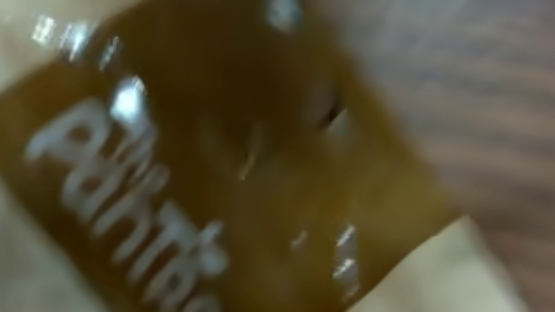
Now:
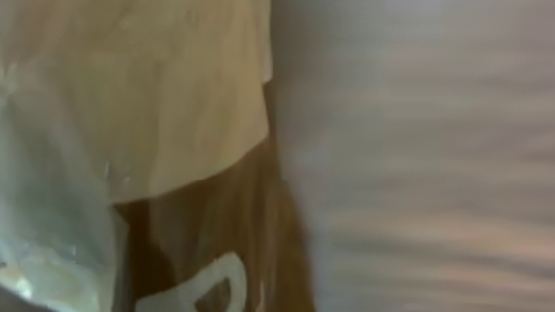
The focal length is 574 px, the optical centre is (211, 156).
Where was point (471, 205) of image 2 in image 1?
out of view
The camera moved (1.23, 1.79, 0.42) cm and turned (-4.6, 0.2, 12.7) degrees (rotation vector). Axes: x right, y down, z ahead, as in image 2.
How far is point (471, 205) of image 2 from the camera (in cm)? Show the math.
Same point in image 1: out of view, so can't triangulate
Depth by eye ≈ 12.5 cm
